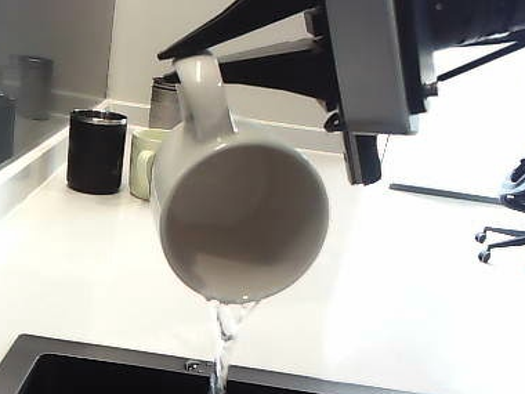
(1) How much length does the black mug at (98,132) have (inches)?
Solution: 4.7 inches
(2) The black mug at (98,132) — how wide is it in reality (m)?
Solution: 0.079 meters
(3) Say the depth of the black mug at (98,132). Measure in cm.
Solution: 88.3 centimeters
